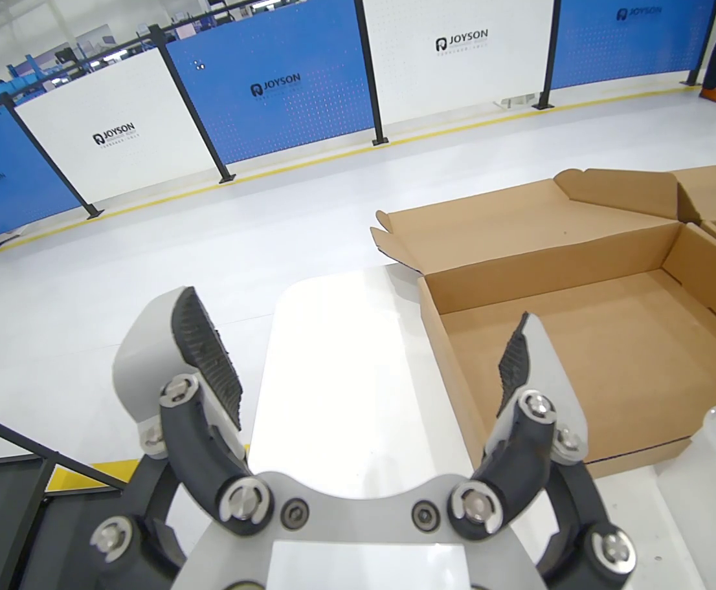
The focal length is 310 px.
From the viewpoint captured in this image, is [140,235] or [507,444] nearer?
[507,444]

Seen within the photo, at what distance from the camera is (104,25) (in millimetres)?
2987

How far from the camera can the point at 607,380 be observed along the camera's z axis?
283 mm

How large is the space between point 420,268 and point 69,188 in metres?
3.070

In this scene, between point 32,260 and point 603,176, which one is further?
point 32,260

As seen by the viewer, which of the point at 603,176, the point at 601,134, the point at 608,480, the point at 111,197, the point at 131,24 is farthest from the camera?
the point at 131,24

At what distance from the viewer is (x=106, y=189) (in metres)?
2.327

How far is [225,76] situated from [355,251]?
160.3cm

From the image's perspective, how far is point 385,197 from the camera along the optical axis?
74.02 inches

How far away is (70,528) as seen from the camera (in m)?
0.753

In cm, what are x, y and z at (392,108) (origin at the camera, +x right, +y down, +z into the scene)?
(26.9, -145.0, 238.7)

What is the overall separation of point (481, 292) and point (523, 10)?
8.745 feet

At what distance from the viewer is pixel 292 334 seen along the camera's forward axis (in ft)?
1.260

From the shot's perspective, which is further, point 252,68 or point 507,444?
point 252,68

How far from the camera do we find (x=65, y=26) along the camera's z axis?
2781mm

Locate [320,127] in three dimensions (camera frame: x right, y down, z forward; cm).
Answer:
(-29.4, -129.9, 239.2)

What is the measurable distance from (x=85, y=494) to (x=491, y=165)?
2410mm

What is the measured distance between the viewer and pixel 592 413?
0.864 ft

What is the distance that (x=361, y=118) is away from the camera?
241.2 cm

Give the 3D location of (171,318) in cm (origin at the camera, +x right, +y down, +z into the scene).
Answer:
(-5.7, 0.7, 9.4)

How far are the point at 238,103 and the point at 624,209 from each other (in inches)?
97.29

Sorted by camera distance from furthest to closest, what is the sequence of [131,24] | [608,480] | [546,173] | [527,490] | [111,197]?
[131,24], [111,197], [546,173], [608,480], [527,490]

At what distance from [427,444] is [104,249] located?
100.23 inches
